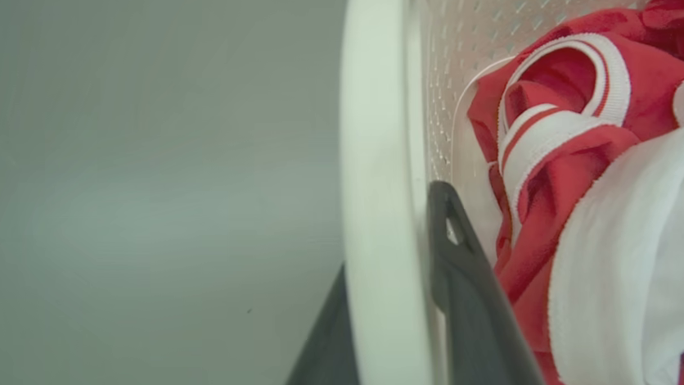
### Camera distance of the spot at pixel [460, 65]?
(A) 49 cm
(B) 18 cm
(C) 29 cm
(B) 18 cm

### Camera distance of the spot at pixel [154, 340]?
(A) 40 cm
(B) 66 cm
(A) 40 cm

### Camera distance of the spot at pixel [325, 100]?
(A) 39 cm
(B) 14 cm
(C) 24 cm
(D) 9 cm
(A) 39 cm

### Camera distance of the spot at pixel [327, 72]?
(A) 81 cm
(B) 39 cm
(B) 39 cm

